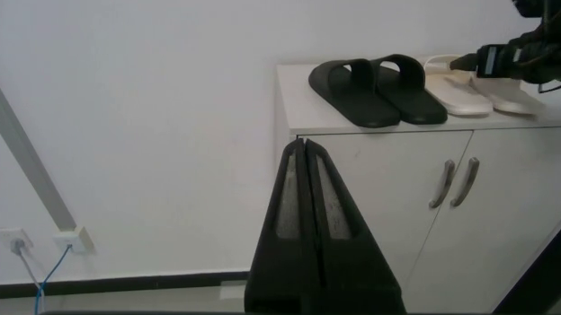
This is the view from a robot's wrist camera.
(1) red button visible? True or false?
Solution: false
